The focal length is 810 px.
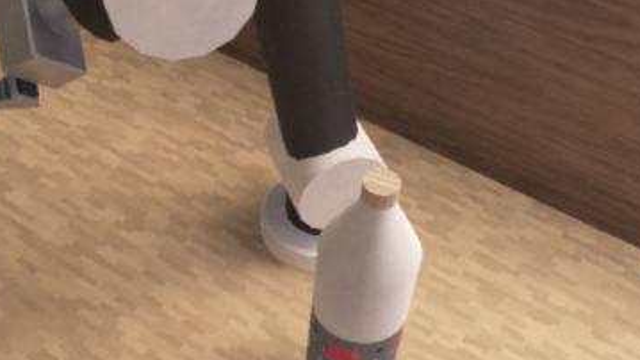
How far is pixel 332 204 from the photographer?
2.926ft

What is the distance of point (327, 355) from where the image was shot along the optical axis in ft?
2.42

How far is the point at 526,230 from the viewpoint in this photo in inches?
40.73

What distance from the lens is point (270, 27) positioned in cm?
74.3

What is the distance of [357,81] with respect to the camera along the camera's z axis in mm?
1133

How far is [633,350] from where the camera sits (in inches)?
35.95
